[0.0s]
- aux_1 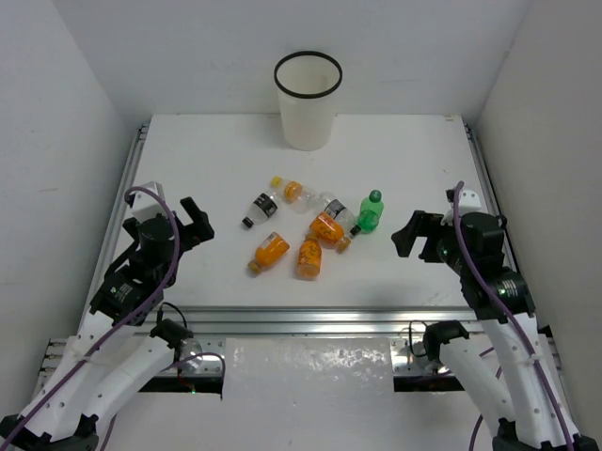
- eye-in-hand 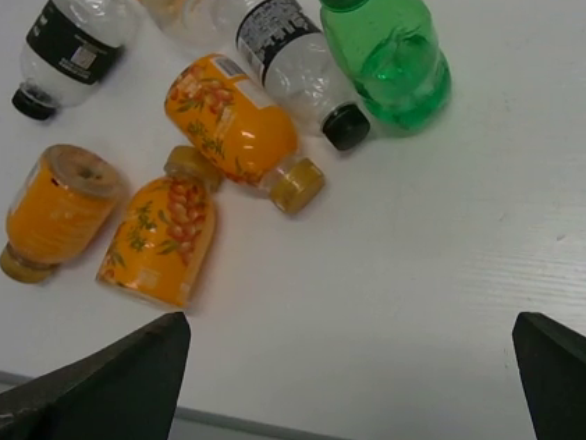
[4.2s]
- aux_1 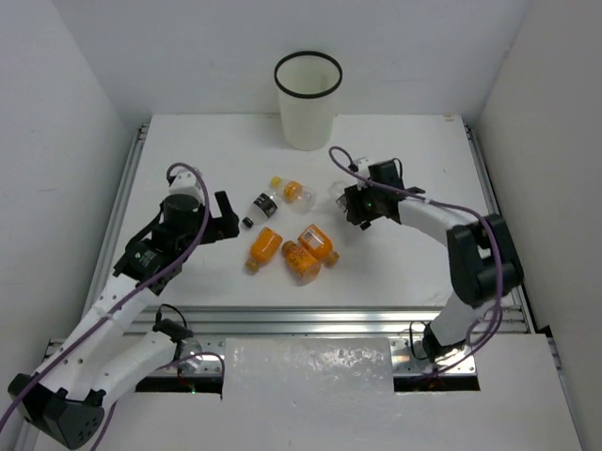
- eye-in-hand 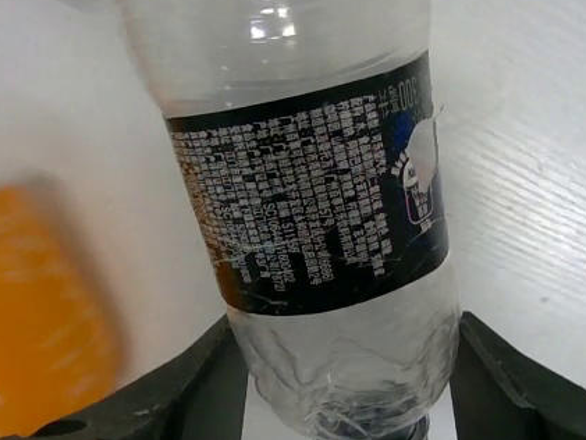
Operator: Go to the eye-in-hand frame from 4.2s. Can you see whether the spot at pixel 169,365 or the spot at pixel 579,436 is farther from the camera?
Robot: The spot at pixel 169,365 is further away.
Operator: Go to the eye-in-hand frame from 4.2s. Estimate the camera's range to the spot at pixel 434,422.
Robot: 0.206m, roughly.
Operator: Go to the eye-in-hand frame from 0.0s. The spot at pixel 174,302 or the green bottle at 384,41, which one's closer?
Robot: Closer: the green bottle at 384,41
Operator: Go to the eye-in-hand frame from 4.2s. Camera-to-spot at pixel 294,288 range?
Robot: 0.111m.
